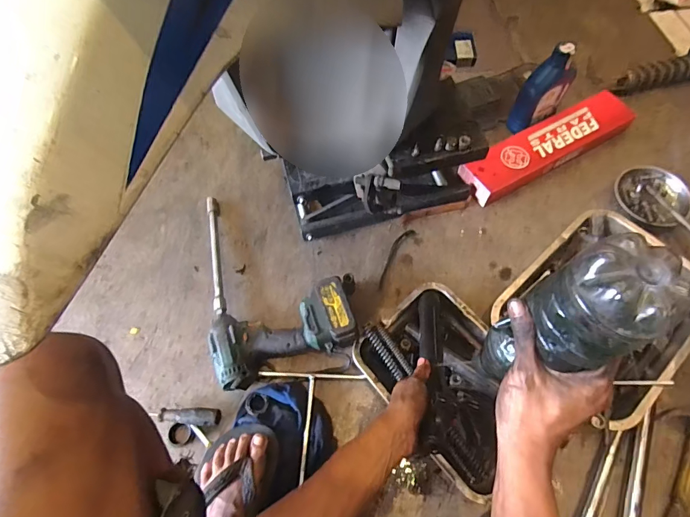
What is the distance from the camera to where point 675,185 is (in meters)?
0.855

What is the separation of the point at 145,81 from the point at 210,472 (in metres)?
0.586

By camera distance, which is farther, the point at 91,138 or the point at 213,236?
the point at 213,236

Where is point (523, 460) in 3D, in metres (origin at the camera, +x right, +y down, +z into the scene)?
(0.144, 0.163, 0.318)

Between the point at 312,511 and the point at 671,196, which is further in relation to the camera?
the point at 671,196

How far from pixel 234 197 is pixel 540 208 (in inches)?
27.17

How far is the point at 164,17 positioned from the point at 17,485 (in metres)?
0.308

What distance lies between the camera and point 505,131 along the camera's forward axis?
998 millimetres

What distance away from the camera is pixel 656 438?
641 mm

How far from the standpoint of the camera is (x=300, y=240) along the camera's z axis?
0.852 m

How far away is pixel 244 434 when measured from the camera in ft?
2.097

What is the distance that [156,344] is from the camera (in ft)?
2.532

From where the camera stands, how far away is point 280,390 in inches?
27.02

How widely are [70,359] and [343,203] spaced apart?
604mm

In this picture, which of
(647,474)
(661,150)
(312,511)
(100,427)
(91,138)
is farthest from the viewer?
(661,150)

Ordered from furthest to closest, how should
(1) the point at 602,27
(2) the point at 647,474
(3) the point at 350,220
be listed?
(1) the point at 602,27, (3) the point at 350,220, (2) the point at 647,474

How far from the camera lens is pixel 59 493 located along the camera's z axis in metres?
0.288

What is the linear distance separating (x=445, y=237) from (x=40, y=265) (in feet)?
2.460

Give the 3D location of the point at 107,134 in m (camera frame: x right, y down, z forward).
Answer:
(-0.113, -0.059, 0.195)

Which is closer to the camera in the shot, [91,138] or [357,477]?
[91,138]

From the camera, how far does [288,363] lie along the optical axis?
2.413 ft

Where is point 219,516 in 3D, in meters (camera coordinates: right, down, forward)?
(-0.172, 0.356, 0.559)

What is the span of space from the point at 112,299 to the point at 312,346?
1.420ft
